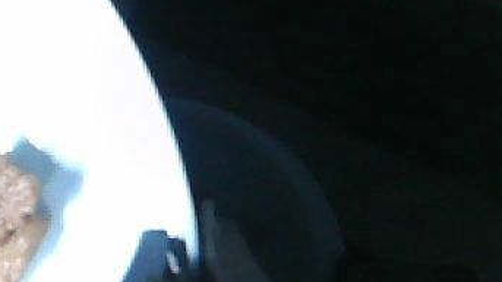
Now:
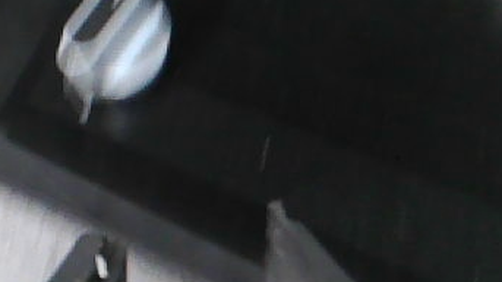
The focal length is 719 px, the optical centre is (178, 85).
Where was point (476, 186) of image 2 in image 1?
out of view
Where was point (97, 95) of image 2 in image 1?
out of view
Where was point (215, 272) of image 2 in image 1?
out of view
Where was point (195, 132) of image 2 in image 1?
out of view
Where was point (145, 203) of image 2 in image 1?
out of view
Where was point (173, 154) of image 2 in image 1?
out of view
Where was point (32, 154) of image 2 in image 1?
out of view
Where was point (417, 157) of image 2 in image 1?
out of view
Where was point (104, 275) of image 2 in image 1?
on the gripper
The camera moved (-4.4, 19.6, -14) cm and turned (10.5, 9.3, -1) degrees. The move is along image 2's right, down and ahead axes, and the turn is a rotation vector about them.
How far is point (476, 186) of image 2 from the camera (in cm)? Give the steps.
Same point in image 1: out of view, so can't triangulate
Depth by eye ≈ 25.5 cm
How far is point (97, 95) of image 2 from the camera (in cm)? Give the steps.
Same point in image 1: out of view, so can't triangulate
Depth by eye ≈ 28.8 cm
